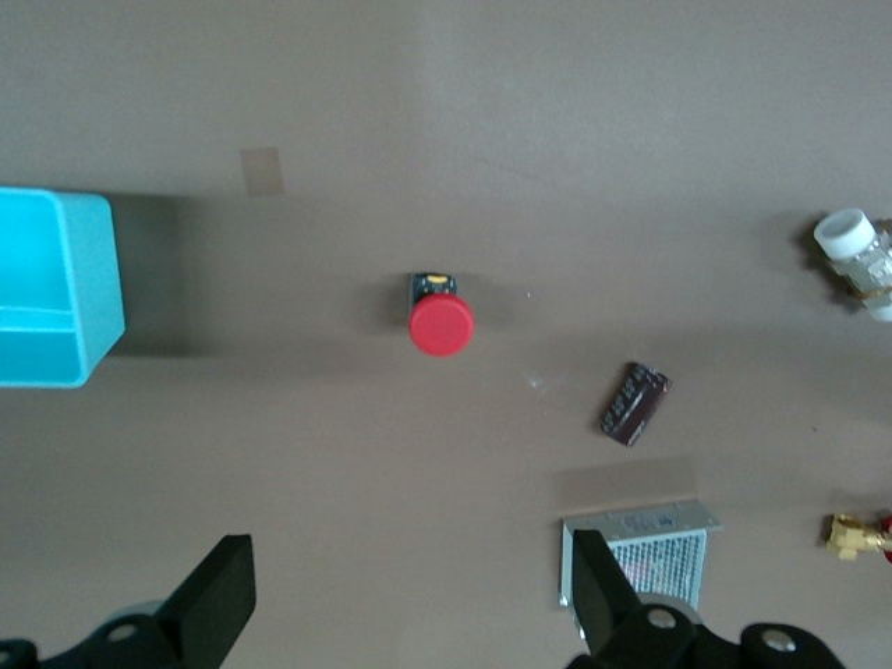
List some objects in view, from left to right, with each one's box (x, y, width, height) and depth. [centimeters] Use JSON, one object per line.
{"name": "blue plastic bin", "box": [0, 187, 124, 200], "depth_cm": 35.4}
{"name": "red push button", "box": [408, 294, 66, 63], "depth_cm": 31.6}
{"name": "clear bottle white cap", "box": [814, 209, 63, 52], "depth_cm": 38.3}
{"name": "brass valve", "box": [826, 514, 66, 46], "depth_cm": 49.8}

